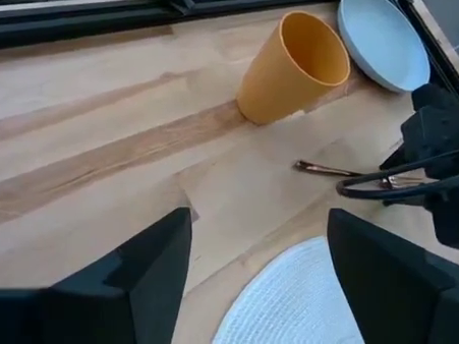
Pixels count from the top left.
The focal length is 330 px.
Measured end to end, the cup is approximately 11.3 cm.
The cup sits 32.0 cm from the camera.
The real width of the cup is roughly 6.8 cm.
